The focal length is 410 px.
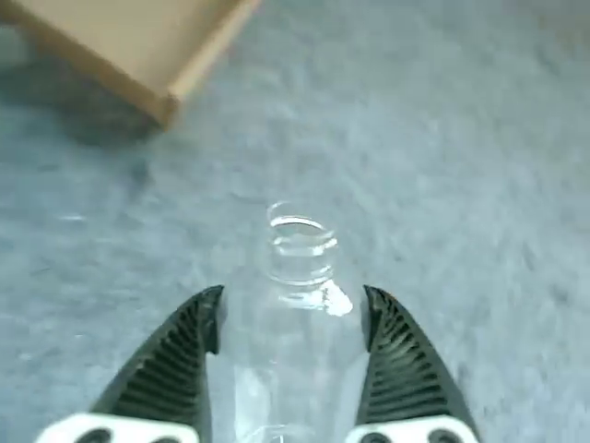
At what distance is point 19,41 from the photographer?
205 mm

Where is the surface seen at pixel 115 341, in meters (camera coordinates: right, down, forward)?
(-0.091, 0.058, 0.200)

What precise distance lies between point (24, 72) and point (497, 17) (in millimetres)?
328

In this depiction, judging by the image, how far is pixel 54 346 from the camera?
191 millimetres

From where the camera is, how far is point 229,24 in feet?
0.661

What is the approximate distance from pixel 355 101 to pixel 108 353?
0.202 metres

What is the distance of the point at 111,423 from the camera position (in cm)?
7.2

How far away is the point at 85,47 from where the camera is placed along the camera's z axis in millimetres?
185

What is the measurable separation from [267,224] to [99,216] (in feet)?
0.281

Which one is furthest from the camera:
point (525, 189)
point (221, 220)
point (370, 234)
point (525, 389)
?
point (525, 189)

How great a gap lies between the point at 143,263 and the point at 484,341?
8.64 inches

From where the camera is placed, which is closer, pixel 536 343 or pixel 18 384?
pixel 18 384

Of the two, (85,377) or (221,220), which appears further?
(221,220)

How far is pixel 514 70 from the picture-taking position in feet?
1.074

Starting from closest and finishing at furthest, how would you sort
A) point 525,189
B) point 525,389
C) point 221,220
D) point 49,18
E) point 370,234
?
point 49,18
point 221,220
point 370,234
point 525,389
point 525,189

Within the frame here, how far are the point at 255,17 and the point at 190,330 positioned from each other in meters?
0.214

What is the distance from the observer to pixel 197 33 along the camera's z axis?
23.7cm

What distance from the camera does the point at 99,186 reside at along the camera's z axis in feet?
0.683

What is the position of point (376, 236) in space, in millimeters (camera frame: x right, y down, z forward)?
(44, 9, 260)

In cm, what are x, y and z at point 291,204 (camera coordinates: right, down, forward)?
(-0.8, -1.0, 24.3)

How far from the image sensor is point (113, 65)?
18.7 centimetres

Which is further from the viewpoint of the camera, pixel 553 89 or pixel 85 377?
pixel 553 89

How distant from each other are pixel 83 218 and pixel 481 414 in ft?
0.862
